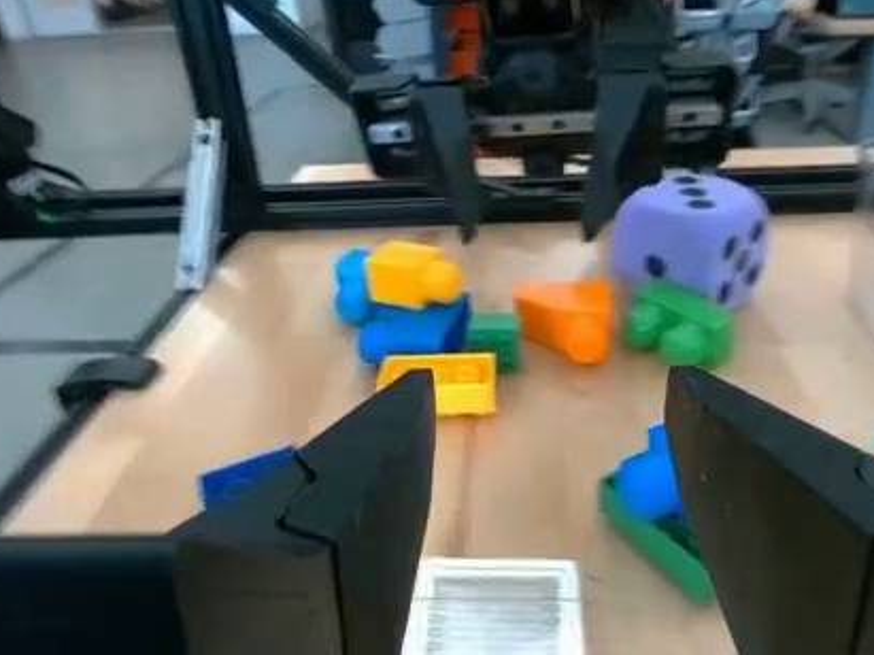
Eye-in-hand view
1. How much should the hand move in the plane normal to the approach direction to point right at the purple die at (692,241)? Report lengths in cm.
The gripper should go 12.1 cm to the right and 7.6 cm down.
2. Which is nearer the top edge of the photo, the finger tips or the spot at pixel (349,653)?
The finger tips are nearer the top of the photo than the spot at pixel (349,653).
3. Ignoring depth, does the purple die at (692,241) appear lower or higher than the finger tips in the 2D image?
In the 2D image, the purple die at (692,241) appears higher than the finger tips.
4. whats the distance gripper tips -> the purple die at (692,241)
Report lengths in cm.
It measures 34.9 cm.
